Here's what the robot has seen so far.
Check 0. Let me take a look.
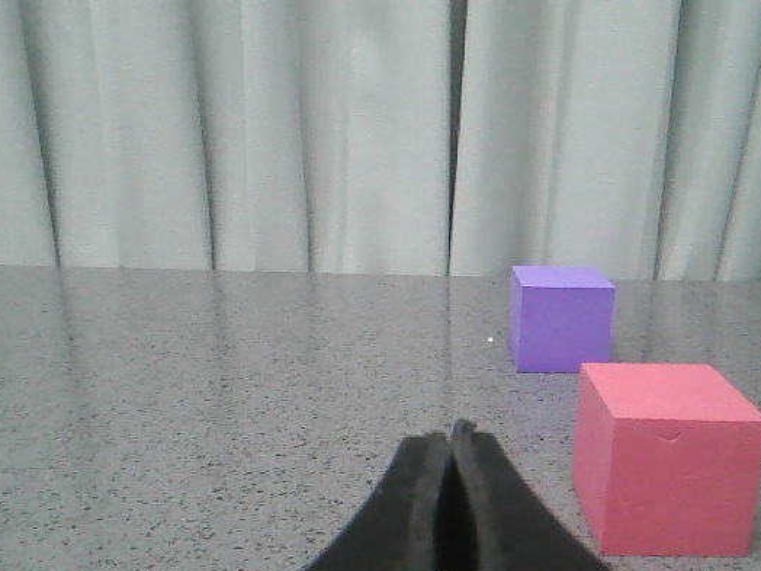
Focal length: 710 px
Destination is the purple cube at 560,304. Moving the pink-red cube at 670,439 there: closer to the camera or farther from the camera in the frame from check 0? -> farther
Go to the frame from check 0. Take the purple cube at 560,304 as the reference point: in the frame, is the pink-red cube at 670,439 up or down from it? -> down
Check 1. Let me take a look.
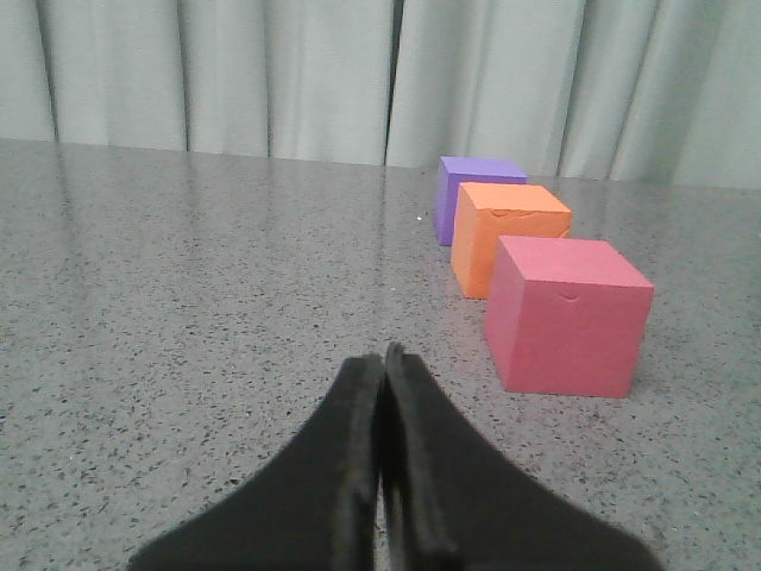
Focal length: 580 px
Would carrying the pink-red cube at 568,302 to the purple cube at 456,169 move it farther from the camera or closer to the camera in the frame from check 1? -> farther
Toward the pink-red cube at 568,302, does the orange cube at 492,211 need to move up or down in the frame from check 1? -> down
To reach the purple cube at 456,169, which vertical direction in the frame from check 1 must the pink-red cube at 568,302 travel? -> up
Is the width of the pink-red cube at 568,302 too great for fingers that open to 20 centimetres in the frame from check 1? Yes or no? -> No.
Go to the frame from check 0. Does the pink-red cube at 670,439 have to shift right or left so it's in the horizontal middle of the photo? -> left
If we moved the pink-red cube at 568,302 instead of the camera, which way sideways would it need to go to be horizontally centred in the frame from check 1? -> left
